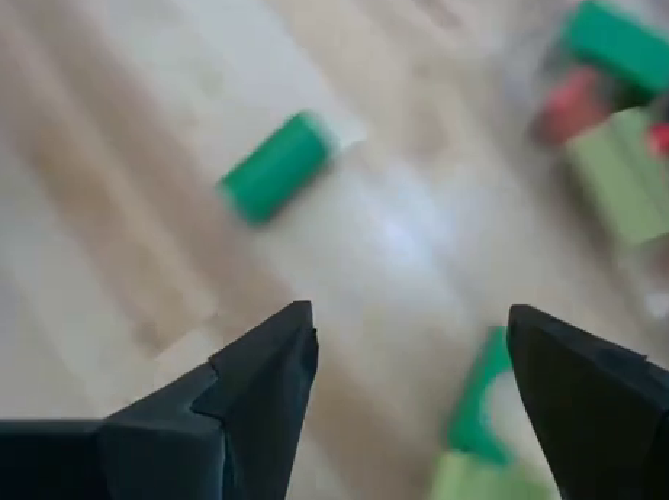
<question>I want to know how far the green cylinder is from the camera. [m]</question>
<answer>0.246</answer>
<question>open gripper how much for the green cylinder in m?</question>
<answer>0.032</answer>
